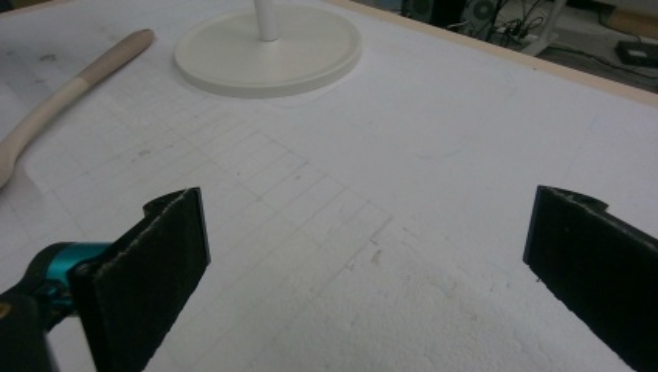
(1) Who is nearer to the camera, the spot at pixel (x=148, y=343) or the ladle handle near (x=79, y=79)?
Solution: the spot at pixel (x=148, y=343)
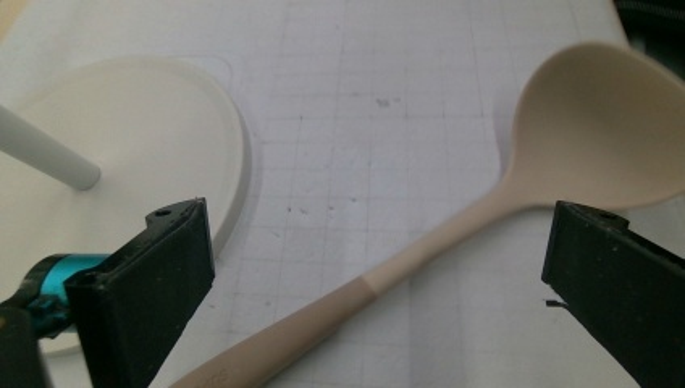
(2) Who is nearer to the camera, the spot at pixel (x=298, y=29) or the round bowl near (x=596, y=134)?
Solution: the round bowl near (x=596, y=134)
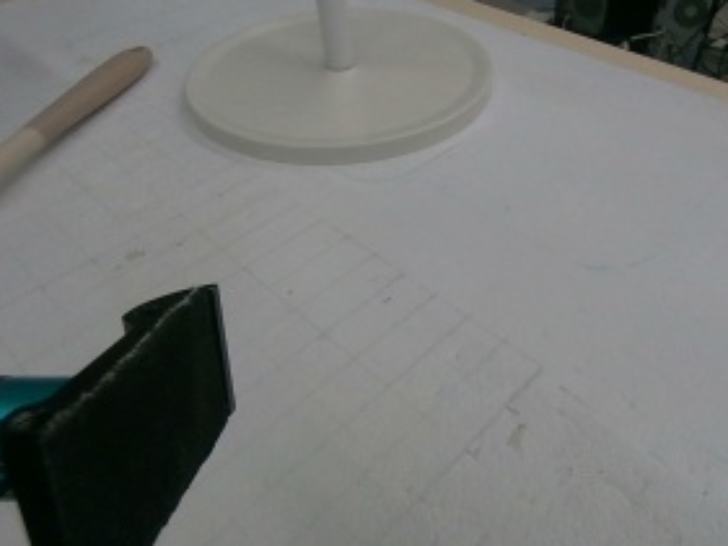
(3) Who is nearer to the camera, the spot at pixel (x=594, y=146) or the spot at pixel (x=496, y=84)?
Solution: the spot at pixel (x=594, y=146)
